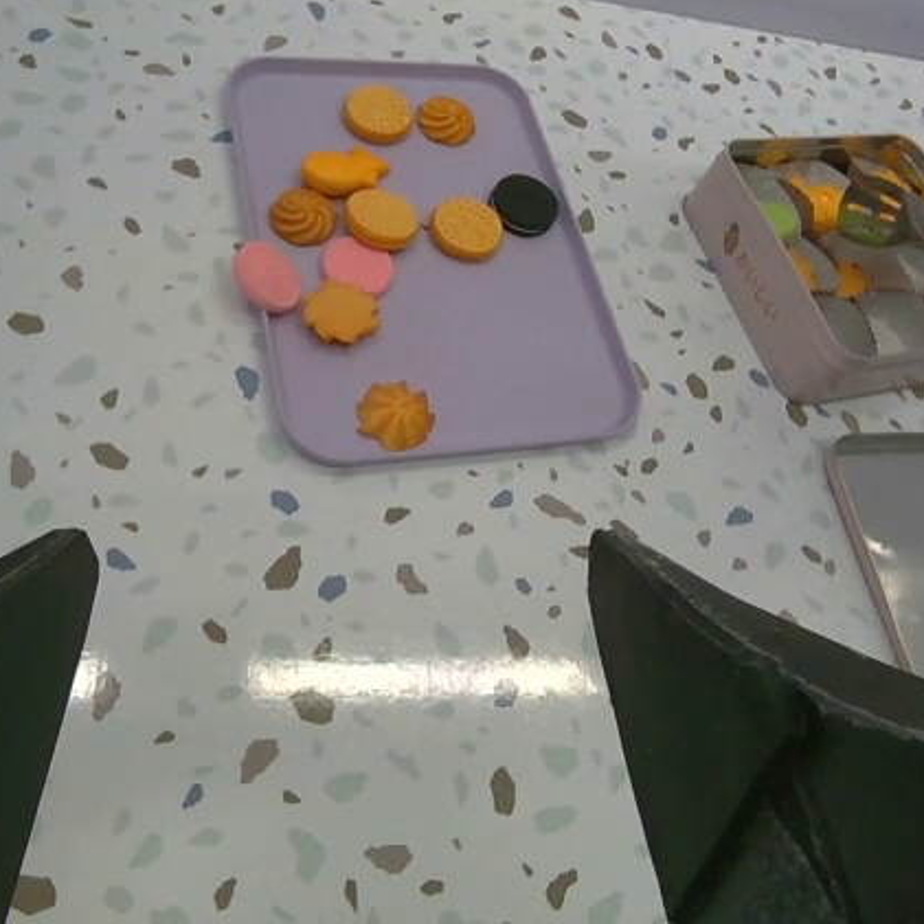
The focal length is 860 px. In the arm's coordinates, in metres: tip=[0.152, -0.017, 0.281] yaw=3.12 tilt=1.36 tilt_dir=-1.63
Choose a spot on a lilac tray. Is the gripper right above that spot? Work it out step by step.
Lilac tray: at (536, 356)
Going straight down, the gripper lands at: (236, 756)
Offset right in the picture ≈ 0.163 m
Offset up in the picture ≈ 0.233 m
Picture right, in the arm's axes = (cos(yaw), sin(yaw)) = (cos(3.12), sin(3.12)) = (-1.000, 0.022)
Picture up, in the arm's axes = (-sin(yaw), cos(yaw)) = (-0.022, -1.000)
Move = offset right · picture right + offset up · picture up = 0.163 · (-1.000, 0.022) + 0.233 · (-0.022, -1.000) = (-0.168, -0.229) m
Goal = tip + move = (0.152, -0.017) + (-0.168, -0.229) = (-0.016, -0.246) m
Distance to move = √((-0.168)² + (-0.229)²) = 0.284 m
Lined up (within 0.02 m)? 0.284 ≥ 0.02, so no
